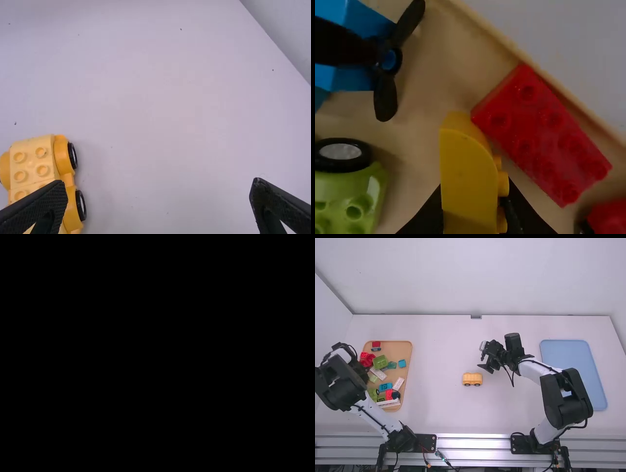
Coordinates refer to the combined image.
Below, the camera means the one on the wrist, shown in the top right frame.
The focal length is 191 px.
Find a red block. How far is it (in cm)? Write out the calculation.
Pixel: (543, 136)
Endpoints: (495, 88), (590, 186)
Apparent size = √((590 - 495)² + (186 - 88)²) = 136 px
Physical size ≈ 7.1 cm
Depth = focal length × physical size / apparent size = 191 × 7.1 / 136 = 10.0 cm
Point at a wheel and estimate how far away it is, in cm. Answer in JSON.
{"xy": [343, 165], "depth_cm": 9.1}
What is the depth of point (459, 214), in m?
0.069
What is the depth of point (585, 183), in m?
0.098
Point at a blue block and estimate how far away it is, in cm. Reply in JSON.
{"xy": [359, 29], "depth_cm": 6.6}
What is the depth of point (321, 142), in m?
0.094
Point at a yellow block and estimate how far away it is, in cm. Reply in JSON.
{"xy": [469, 181], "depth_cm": 6.7}
